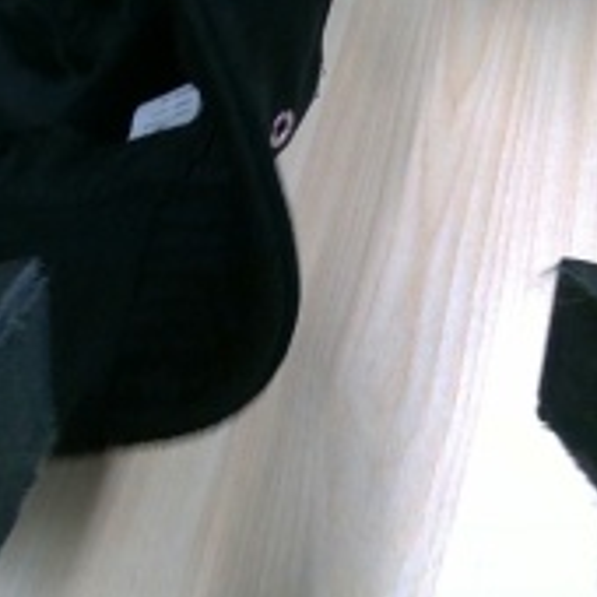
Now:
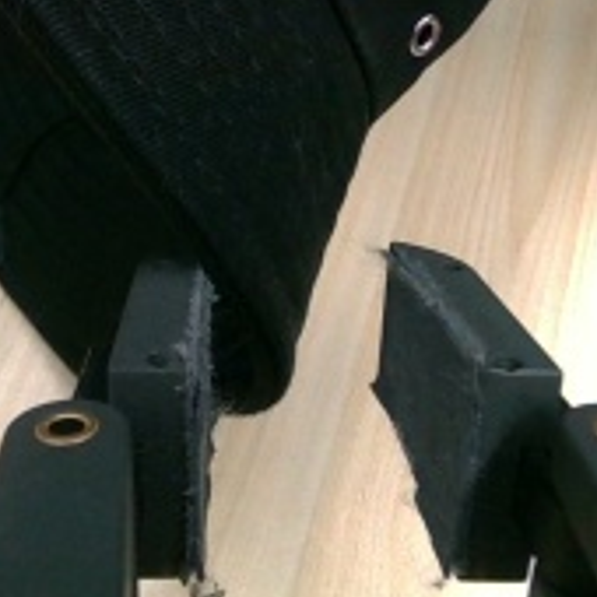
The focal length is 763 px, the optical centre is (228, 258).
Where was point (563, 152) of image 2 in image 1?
[497, 16]
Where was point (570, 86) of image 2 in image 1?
out of view
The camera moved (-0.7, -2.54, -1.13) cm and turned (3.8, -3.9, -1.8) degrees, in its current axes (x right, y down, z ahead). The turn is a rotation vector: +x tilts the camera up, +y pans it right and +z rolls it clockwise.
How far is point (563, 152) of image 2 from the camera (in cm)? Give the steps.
In image 1: (497, 16)
Lens distortion: small
With the camera's turn undone = (497, 16) rotated by (-3.8, 3.9, 1.8) degrees = (558, 74)
Disparity in y = 74 - 152 = -78 px
Pixels from centre = 74 - 258 = -184 px
Depth = (focal length × move down - pixels from centre × move ahead) / disparity = (763 × (-2.54) - (-184) × (-1.13)) / (-78) = (-1938.02 - 207.92) / (-78) = -2145.94 / (-78) = 27.5 cm
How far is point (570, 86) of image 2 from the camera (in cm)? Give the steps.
In image 1: out of view, so can't triangulate
Depth by eye ≈ 29.1 cm
